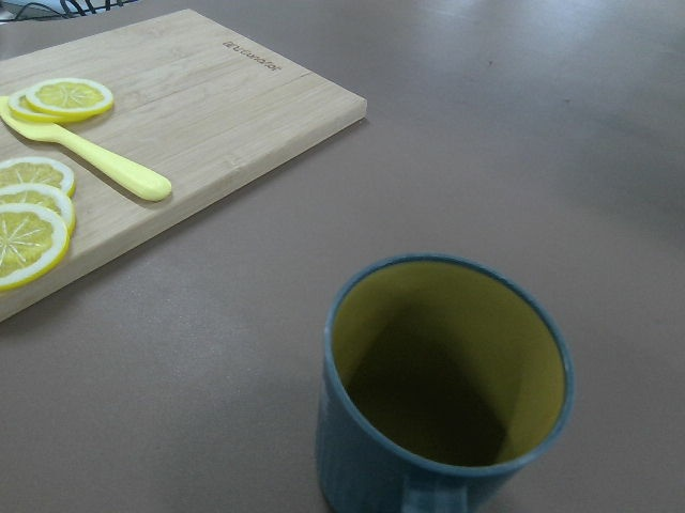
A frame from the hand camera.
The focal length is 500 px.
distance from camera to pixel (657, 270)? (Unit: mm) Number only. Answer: 342
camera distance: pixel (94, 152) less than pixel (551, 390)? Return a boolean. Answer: False
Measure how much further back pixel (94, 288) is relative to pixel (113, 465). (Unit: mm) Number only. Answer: 63
